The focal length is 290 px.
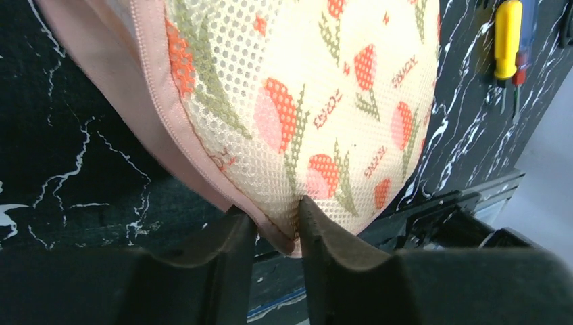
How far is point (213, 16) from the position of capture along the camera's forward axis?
0.096 meters

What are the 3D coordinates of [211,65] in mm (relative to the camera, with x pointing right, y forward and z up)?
(-24, 98, 34)

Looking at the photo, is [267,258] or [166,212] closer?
[166,212]

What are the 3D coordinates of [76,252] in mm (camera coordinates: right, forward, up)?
(-24, 34, -10)

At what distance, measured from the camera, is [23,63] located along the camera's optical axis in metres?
0.106

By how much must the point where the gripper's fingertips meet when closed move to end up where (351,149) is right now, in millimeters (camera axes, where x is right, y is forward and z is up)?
(39, 4, 26)

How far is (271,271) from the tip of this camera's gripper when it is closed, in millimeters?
134

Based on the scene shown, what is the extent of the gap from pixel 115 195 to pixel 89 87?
0.181ft

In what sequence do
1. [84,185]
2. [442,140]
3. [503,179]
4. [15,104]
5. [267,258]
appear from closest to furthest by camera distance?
[15,104] < [84,185] < [267,258] < [442,140] < [503,179]

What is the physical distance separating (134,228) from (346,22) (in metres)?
0.153

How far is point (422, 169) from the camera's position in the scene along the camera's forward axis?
33.1cm

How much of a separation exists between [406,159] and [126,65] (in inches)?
6.53

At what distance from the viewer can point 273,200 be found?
0.408 ft

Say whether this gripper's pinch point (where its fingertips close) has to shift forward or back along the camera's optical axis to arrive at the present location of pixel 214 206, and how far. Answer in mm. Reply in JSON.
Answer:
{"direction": "forward", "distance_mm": 38}

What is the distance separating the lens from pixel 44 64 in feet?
0.360

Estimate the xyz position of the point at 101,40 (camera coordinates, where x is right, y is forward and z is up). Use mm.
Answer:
(-65, 103, 44)

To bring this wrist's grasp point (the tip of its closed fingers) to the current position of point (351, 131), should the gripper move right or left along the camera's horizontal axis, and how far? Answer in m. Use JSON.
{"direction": "right", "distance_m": 0.038}

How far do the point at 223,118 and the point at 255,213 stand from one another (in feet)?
0.133

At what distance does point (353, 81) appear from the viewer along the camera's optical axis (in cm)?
14.4

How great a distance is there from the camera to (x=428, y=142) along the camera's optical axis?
30.9 centimetres

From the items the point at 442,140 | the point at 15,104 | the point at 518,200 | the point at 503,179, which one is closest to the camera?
the point at 15,104

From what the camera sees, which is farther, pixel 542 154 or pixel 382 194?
pixel 542 154

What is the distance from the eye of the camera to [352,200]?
163mm

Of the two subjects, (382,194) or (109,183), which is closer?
(109,183)

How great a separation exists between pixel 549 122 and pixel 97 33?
691 mm

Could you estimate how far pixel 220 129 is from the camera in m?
0.104

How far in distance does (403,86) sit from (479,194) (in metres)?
0.409
